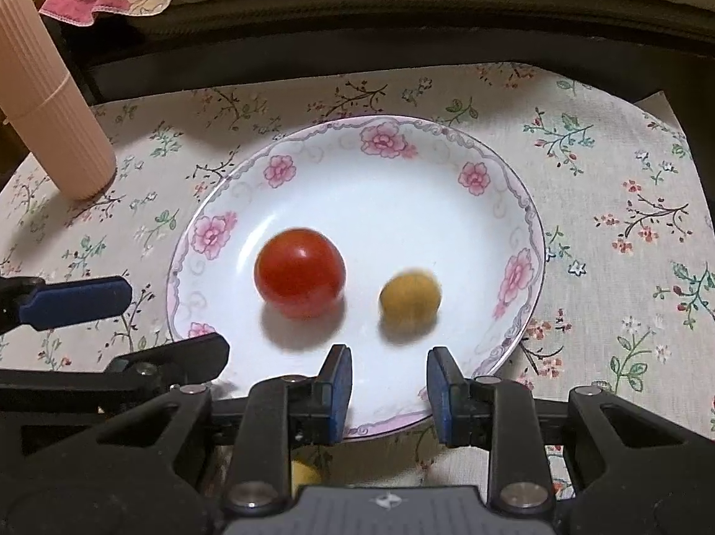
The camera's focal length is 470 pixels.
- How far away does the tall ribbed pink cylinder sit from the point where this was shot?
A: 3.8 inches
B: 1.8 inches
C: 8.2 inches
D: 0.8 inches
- C
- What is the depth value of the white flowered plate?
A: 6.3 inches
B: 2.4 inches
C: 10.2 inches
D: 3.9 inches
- C
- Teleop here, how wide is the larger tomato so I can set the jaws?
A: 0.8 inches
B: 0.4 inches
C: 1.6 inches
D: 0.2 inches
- C
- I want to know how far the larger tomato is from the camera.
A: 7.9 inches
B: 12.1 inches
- A
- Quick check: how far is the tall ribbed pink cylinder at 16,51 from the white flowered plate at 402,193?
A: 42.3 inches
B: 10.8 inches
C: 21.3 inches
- B
